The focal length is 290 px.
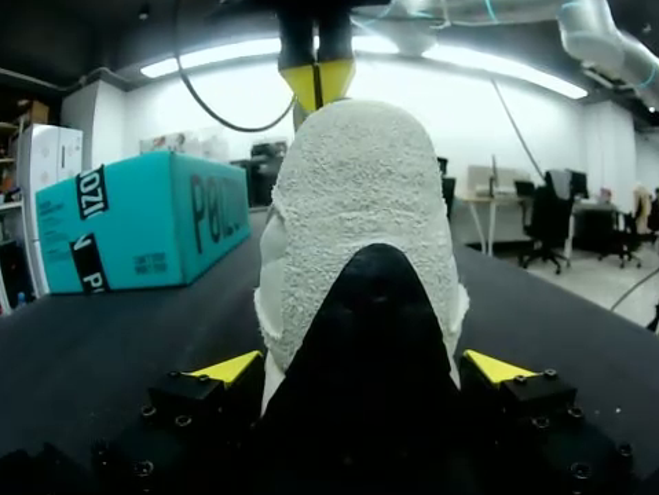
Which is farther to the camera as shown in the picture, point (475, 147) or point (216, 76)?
point (475, 147)

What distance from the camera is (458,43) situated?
2392 mm

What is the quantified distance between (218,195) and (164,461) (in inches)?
17.79

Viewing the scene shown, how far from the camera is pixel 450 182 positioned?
2114 mm

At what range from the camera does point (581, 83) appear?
2459mm

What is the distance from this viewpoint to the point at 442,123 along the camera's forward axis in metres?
3.07

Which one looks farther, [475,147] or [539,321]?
[475,147]

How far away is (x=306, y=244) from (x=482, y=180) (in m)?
3.68

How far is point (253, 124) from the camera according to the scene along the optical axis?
297.5 centimetres

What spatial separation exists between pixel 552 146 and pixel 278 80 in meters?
3.82

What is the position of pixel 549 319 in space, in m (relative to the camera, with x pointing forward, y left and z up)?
(0.166, -0.162, -0.053)

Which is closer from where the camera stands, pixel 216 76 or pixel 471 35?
pixel 471 35

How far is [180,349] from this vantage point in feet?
0.56

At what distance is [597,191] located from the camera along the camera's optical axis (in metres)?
3.14

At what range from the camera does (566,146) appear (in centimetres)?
311.7

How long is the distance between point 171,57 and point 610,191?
20.598ft

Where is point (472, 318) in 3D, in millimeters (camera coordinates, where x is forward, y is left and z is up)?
(188, -103, -51)

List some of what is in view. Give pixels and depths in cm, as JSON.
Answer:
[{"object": "raised tongue", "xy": [357, 183], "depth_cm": 9.7}]
